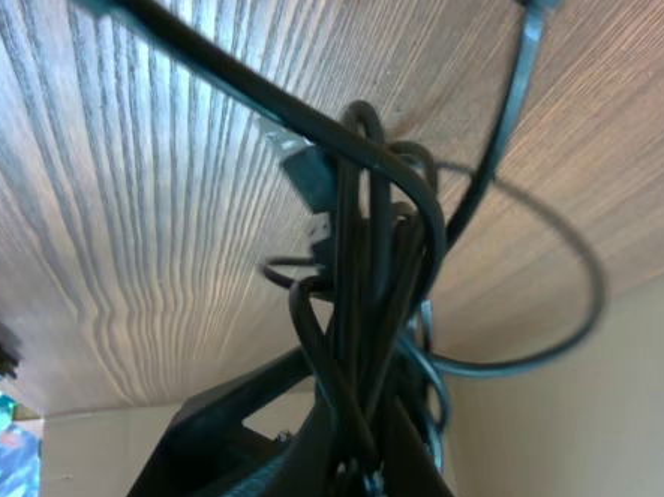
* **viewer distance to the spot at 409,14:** 19.2 cm.
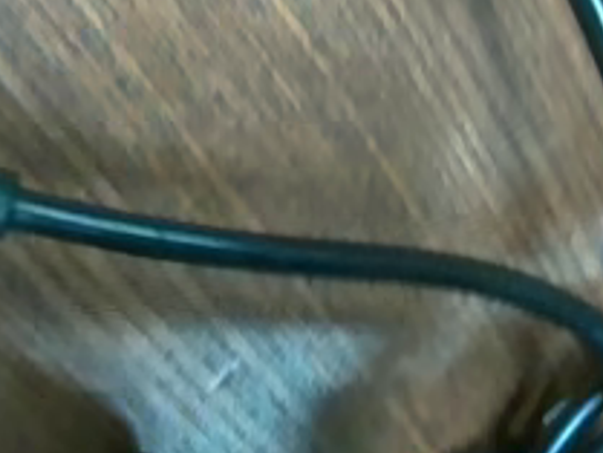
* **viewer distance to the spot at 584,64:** 10.6 cm.
